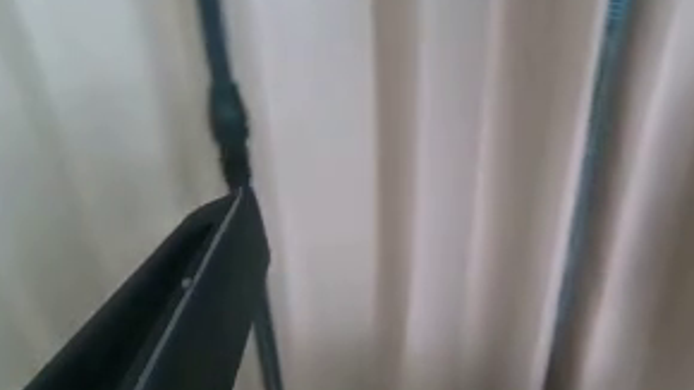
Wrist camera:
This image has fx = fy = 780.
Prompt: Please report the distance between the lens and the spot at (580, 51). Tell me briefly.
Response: About 802 millimeters.

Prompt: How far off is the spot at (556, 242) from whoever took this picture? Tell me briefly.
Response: 960 millimeters or so.

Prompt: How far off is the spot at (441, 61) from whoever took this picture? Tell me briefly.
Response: It's about 844 millimeters away.

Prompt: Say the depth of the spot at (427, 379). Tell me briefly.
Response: The camera is 1152 millimeters from the spot at (427, 379).

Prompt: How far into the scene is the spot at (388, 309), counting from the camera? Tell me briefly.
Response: 1104 millimeters from the camera.

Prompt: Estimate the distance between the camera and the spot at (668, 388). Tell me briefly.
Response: The camera is 1157 millimeters from the spot at (668, 388).

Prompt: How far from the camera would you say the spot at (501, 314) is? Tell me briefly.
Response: 1112 millimeters.

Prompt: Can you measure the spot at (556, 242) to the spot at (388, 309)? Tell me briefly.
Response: I'd say 268 millimeters.

